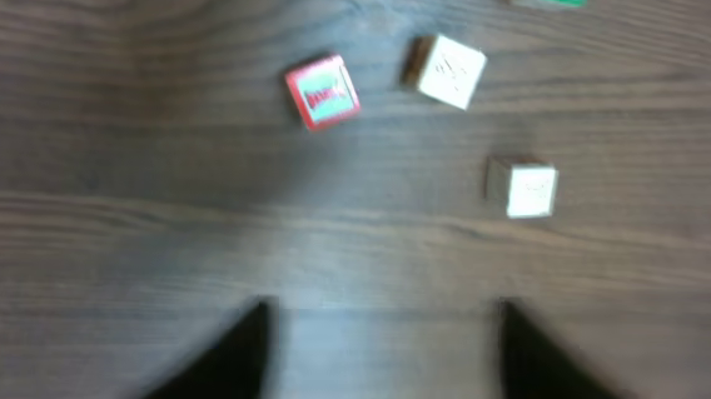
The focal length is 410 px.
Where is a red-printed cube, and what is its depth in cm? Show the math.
Pixel: (319, 81)
Opposite edges: (311, 63), (335, 123)
Size in pixels = √((335 − 311)² + (123 − 63)²) = 65 px
Real size ≈ 3.1 cm
Depth = focal length × real size / size in pixels = 410 × 3.1 / 65 = 19.6 cm
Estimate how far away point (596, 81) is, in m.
0.265
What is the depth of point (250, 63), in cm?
21.7
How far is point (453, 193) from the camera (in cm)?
26.7
